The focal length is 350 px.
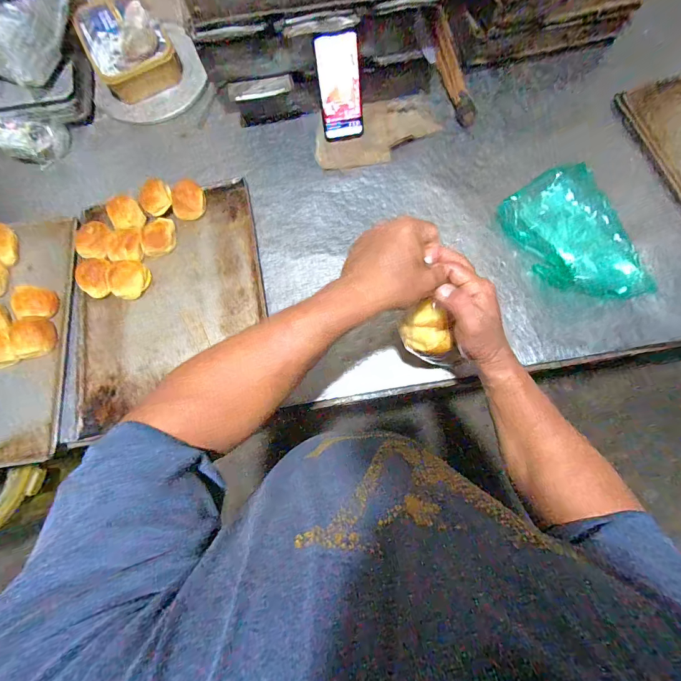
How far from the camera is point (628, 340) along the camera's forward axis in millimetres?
591

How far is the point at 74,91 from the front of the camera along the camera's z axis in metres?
0.726

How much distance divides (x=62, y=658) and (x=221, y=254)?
24.04 inches

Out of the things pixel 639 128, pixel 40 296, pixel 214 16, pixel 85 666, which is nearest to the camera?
pixel 85 666

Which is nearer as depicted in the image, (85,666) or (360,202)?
(85,666)

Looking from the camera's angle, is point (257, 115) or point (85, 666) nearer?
point (85, 666)

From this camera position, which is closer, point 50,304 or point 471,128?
point 50,304

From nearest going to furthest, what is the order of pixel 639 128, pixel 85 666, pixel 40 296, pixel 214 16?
pixel 85 666 < pixel 214 16 < pixel 40 296 < pixel 639 128

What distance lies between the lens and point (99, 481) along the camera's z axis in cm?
23.3

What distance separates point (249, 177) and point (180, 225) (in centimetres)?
17.0

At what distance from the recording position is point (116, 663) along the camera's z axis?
0.447 feet

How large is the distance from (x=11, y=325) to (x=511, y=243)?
0.888 meters

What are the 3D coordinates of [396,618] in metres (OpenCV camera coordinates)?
(0.030, 0.150, 0.189)

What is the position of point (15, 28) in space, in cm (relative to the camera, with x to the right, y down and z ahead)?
(-57.2, -55.0, 61.9)

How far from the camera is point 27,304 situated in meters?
0.588

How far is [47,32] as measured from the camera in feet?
2.168

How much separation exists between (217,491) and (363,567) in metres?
0.135

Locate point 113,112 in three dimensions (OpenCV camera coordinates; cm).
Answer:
(-50.6, -50.8, 78.4)

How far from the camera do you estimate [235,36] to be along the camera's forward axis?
57.7cm

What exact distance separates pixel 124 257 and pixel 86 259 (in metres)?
0.068

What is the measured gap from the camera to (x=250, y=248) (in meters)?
0.664

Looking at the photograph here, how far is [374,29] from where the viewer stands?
2.011 feet

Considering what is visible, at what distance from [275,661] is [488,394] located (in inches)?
13.18
